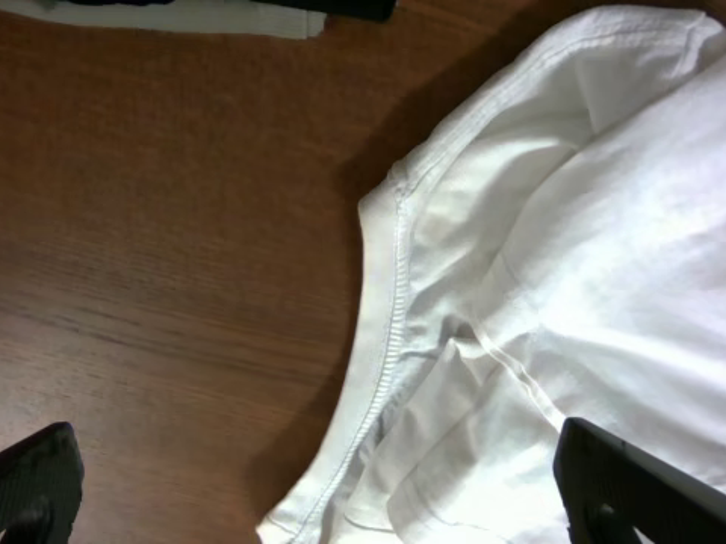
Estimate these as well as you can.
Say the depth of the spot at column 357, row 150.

20.3 cm

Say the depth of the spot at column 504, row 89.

20.0 cm

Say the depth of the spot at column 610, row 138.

20.6 cm

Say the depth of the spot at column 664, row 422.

23.8 cm

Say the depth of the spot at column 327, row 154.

20.4 cm

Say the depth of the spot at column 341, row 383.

22.9 cm

